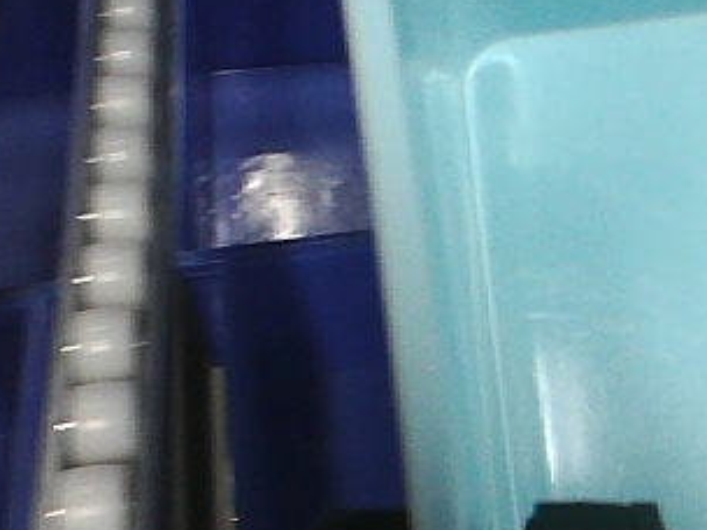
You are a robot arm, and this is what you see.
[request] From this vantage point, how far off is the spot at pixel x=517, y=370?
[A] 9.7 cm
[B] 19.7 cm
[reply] [B]
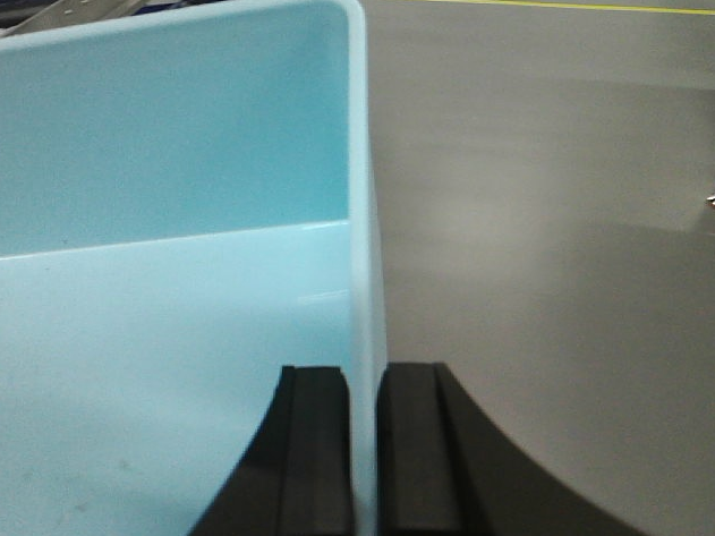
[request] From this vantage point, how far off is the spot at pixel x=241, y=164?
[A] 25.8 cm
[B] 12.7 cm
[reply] [A]
